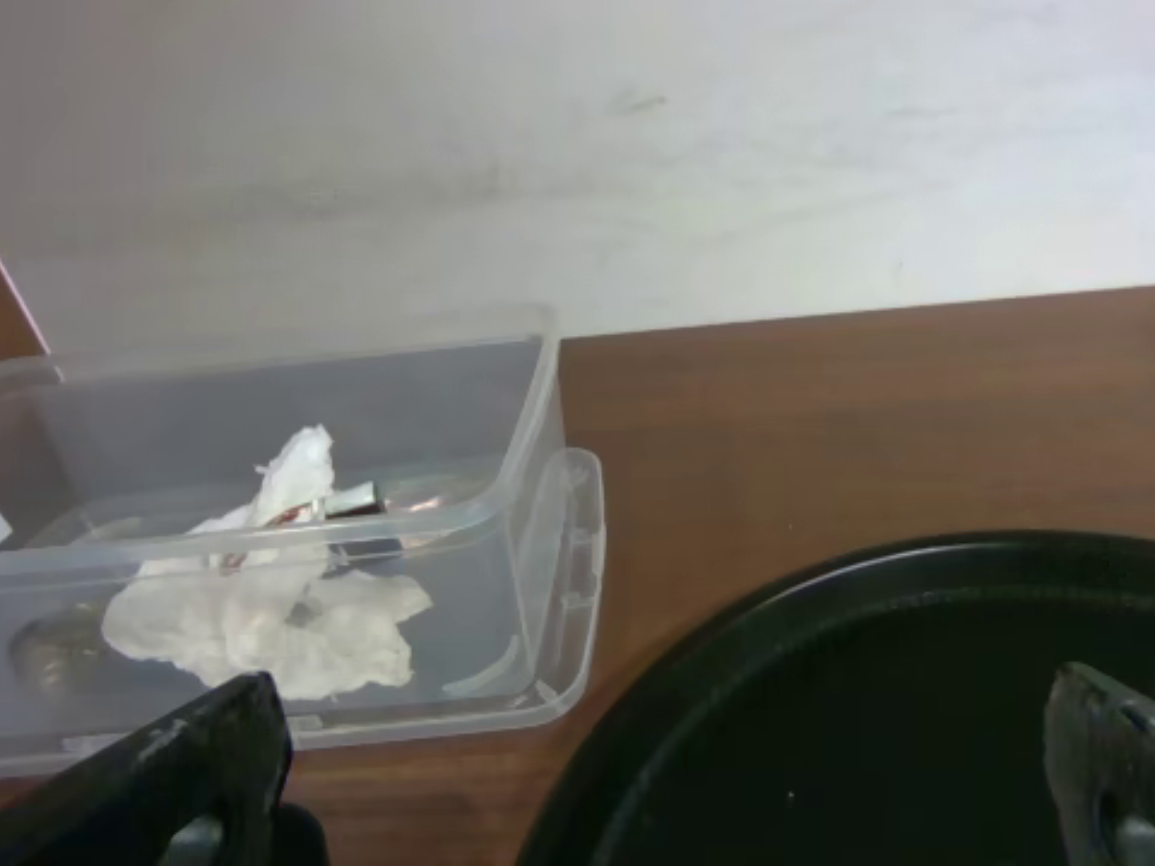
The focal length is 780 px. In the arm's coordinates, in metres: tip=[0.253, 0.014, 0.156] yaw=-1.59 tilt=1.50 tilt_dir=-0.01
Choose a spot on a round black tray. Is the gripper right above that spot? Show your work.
Round black tray: at (821, 737)
Where the gripper would land: below the image
Gap right in the image ≈ 0.037 m
Gap up in the image ≈ 0.124 m
Image right, in the arm's axes = (cos(yaw), sin(yaw)) = (cos(-1.59), sin(-1.59)) = (-0.019, -1.000)
Image up, in the arm's axes = (-sin(yaw), cos(yaw)) = (1.000, -0.019)
Move = gap right · image right + gap up · image up = 0.037 · (-0.019, -1.000) + 0.124 · (1.000, -0.019) = (0.123, -0.039) m
Target = tip + move = (0.253, 0.014) + (0.123, -0.039) = (0.376, -0.025) m
Length of the move = √(0.123² + (-0.039)²) = 0.129 m
Lined up (within 0.02 m)? 0.129 ≥ 0.02, so no
